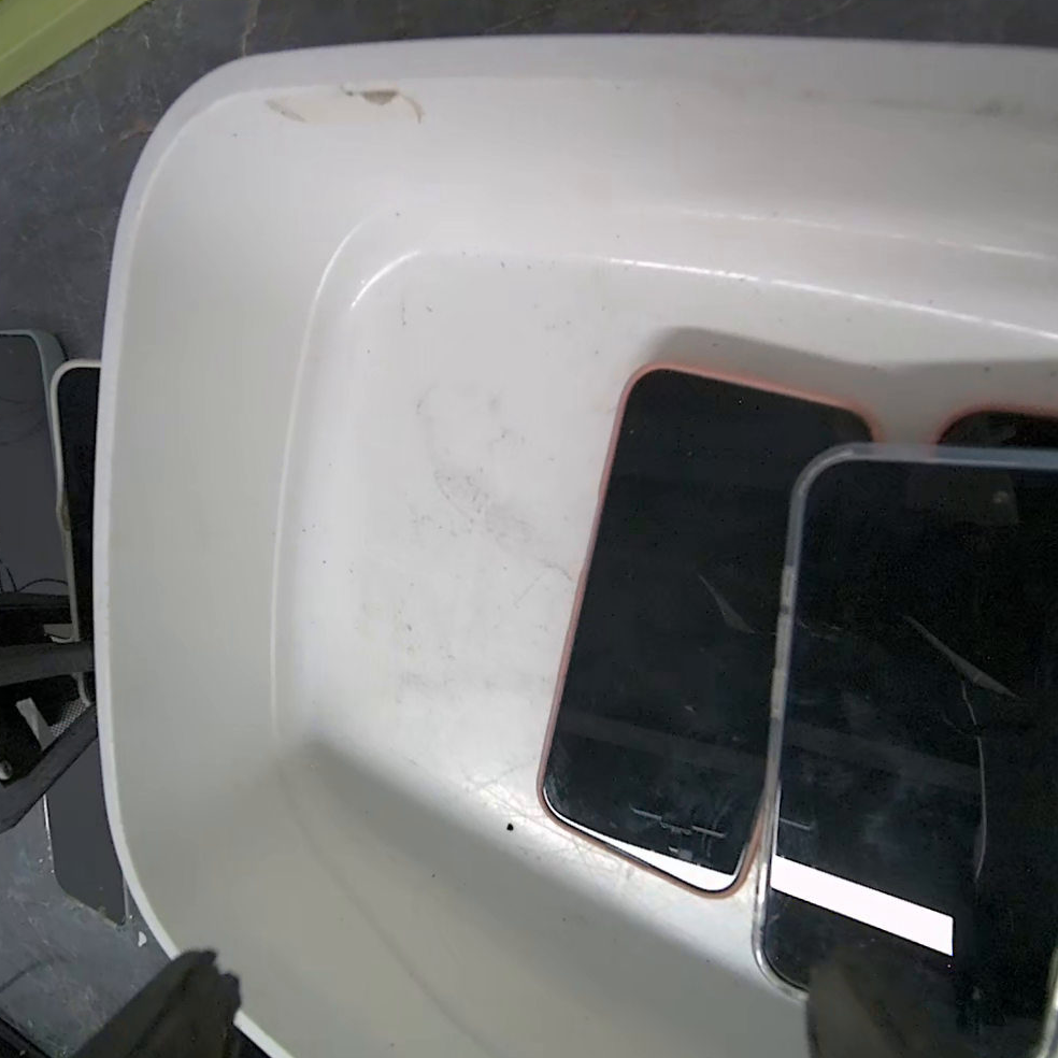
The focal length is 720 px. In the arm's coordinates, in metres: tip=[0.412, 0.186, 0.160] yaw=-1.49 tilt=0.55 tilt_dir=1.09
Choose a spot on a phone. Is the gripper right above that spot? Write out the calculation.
Phone: pixel (654, 762)
Where the gripper would land: (741, 681)
Gap right in the picture ≈ -0.025 m
Gap up in the picture ≈ -0.029 m
Picture right, in the arm's axes = (cos(yaw), sin(yaw)) = (cos(-1.49), sin(-1.49)) = (0.081, -0.997)
Picture up, in the arm's axes = (-sin(yaw), cos(yaw)) = (0.997, 0.081)
Move = gap right × picture right + gap up × picture up = -0.025 × (0.081, -0.997) + (-0.029) × (0.997, 0.081) = (-0.031, 0.023) m
Target = tip + move = (0.412, 0.186) + (-0.031, 0.023) = (0.381, 0.209) m
Length of the move = √((-0.031)² + 0.023²) = 0.039 m
Lined up (within 0.02 m)? 0.039 ≥ 0.02, so no
